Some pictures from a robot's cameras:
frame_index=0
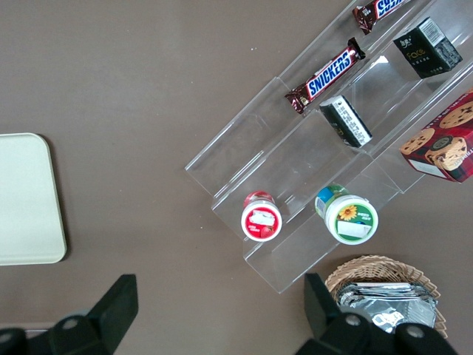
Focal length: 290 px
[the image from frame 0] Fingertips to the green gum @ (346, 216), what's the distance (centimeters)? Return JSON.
{"answer_cm": 20.4}

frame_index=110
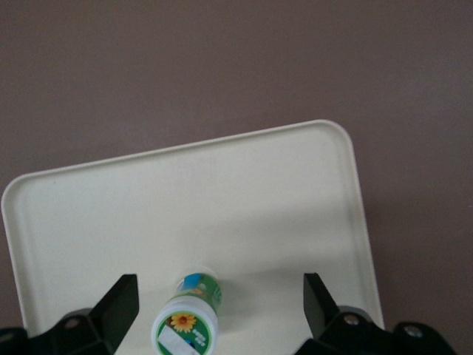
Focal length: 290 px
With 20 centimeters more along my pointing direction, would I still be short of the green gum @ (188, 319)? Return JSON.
{"answer": false}

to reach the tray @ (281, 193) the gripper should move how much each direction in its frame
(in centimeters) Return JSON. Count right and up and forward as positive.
{"right_cm": 5.6, "up_cm": 1.5, "forward_cm": 16.7}

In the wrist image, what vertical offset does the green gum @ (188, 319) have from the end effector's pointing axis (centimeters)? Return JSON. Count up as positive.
{"up_cm": -7.6}

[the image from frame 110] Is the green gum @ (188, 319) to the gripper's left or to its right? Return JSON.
{"answer": "left"}

